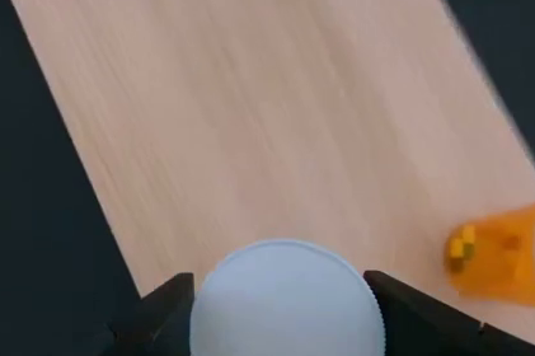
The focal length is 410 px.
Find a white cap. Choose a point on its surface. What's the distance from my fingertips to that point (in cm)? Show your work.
Where the fingertips would meet: pixel (278, 287), depth ≈ 10.9 cm
White cap: pixel (287, 329), depth ≈ 9.2 cm
Ahead = object depth − fingertip depth = 9.2 − 10.9 = -1.7 cm
Right of the fingertips ≈ 0.1 cm
Down from the fingertips ≈ 0.7 cm
Total distance = √(ahead² + right² + down²) = √((-1.7)² + 0.1² + 0.7²) = 1.8 cm
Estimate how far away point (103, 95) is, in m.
0.192
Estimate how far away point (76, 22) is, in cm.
19.6
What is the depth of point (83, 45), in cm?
19.5
